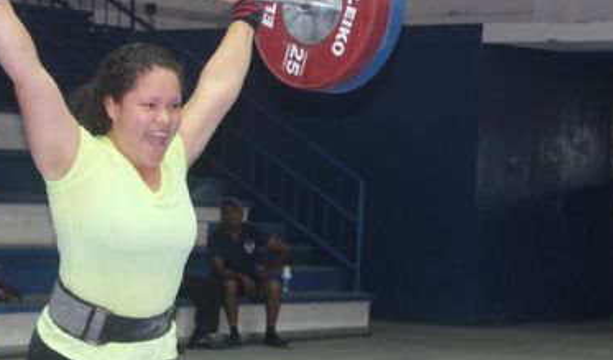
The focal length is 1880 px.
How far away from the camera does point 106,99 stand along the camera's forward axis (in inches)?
155

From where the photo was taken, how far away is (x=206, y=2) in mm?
16694

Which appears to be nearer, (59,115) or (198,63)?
(59,115)

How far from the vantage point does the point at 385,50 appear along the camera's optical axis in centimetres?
624

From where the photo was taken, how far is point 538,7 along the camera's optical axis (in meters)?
14.8

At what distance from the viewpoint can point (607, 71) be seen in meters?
16.6

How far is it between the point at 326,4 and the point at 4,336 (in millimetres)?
6580

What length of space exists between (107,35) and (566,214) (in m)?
4.23

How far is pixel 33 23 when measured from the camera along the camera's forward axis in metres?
15.7

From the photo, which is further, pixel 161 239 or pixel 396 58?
pixel 396 58

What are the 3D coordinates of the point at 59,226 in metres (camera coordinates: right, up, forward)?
(-0.50, -0.09, 3.81)

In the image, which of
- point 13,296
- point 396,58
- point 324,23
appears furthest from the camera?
point 396,58

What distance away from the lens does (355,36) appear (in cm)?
616

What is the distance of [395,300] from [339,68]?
9.71m

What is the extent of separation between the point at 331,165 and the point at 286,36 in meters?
9.56

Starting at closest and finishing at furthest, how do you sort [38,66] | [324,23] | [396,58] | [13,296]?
[38,66] < [324,23] < [13,296] < [396,58]

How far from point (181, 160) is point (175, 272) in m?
0.28

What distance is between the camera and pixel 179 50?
16.4 metres

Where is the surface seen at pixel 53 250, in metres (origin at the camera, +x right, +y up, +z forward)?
(-1.80, -0.50, 13.27)

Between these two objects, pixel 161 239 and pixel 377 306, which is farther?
pixel 377 306

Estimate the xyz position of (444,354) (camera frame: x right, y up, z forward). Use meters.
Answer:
(0.97, -1.23, 13.26)

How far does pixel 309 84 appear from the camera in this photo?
627 cm

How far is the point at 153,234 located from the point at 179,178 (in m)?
0.22
